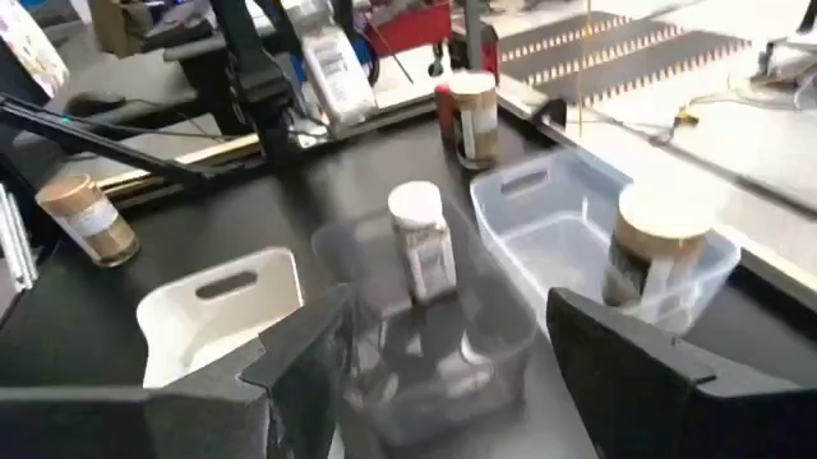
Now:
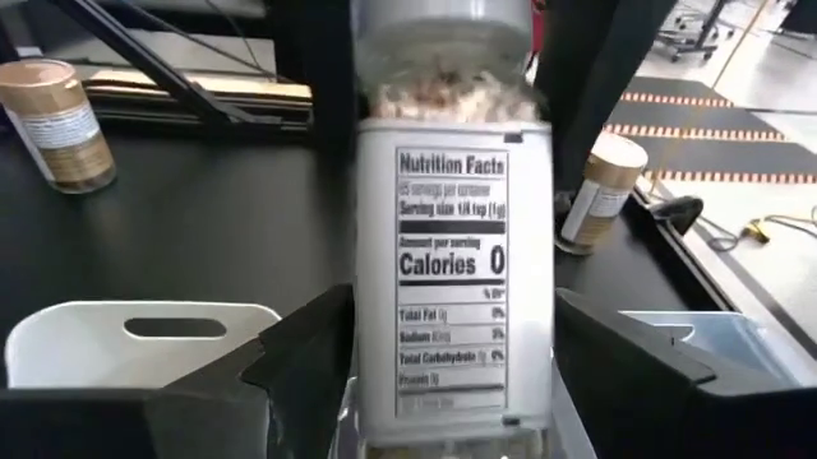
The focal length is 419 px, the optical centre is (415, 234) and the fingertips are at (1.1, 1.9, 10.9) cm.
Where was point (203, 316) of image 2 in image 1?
[241, 271]
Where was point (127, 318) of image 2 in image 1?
[196, 288]
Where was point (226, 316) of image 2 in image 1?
[254, 266]
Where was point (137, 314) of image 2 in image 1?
[201, 282]
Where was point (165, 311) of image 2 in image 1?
[217, 274]
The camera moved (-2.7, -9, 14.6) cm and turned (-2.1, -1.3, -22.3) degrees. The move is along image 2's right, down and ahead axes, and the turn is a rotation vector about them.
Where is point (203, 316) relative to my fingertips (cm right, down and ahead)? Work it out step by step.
Match in image 1: (241, 271)
Lens distortion: small
Without the rotation = (241, 271) rotated by (2.1, 1.3, 22.3) degrees = (254, 189)
Parallax in y = 189 - 316 = -127 px
Pixels from centre = 189 - 234 = -45 px
Depth = (focal length * move down - pixels from centre * move ahead) / parallax = (419 * (-9) - (-45) * 14.6) / (-127) = (-3771 - (-657)) / (-127) = -3114 / (-127) = 24.5 cm
Right of the camera = (x - centre x) * depth / focal length = (203 - 415) * 24.5 / 419 = -12.4 cm
Down from the camera = (y - centre y) * depth / focal length = (316 - 234) * 24.5 / 419 = 4.8 cm
Offset = (right, down, depth) - fingertips = (-12.4, 4.8, 24.5) - (1.1, 1.9, 10.9) = (-13.5, 2.9, 13.6) cm
Between the fingers? no
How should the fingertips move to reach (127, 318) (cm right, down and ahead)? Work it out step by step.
Match in image 1: (196, 288)
Lens distortion: small
Without the rotation = (196, 288) rotated by (2.1, 1.3, 22.3) degrees = (207, 188)
Parallax in y = 188 - 318 = -130 px
Pixels from centre = 188 - 234 = -46 px
Depth = (focal length * move down - pixels from centre * move ahead) / parallax = (419 * (-9) - (-46) * 14.6) / (-130) = (-3771 - (-671.6)) / (-130) = -3099.4 / (-130) = 23.8 cm
Right of the camera ≈ -16.7 cm
Down from the camera ≈ 4.8 cm
Offset = (right, down, depth) - fingertips = (-16.7, 4.8, 23.8) - (1.1, 1.9, 10.9) = (-17.8, 2.9, 12.9) cm
Between the fingers? no
